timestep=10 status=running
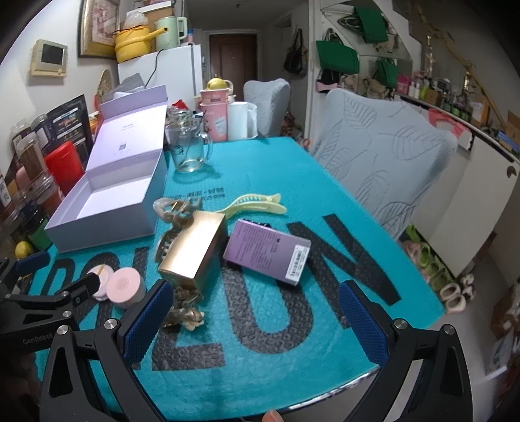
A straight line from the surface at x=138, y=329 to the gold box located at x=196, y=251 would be 5.5 inches long.
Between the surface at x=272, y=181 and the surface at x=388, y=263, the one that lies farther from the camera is the surface at x=272, y=181.
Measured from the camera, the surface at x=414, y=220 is 47.8 inches away.
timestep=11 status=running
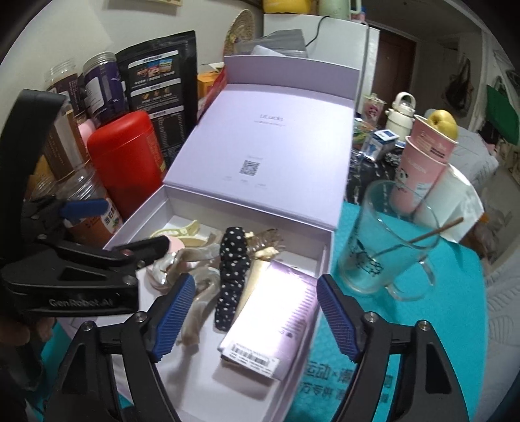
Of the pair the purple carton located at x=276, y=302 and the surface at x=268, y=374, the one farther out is the purple carton located at x=276, y=302.
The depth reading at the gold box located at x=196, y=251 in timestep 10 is 8.0 inches.
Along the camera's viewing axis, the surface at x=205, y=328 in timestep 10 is 6.8 inches out.
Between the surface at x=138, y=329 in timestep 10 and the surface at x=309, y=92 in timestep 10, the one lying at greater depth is the surface at x=309, y=92 in timestep 10.
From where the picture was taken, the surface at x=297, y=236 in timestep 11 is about 8.4 inches away.
